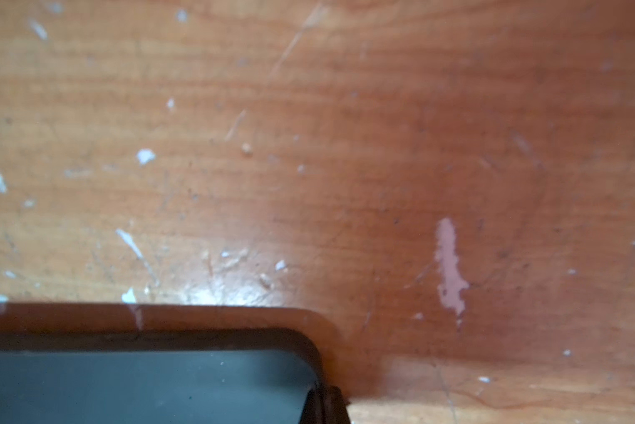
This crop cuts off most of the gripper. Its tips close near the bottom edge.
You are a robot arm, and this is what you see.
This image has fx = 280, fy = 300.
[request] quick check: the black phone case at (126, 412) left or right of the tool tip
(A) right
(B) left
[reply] (B)
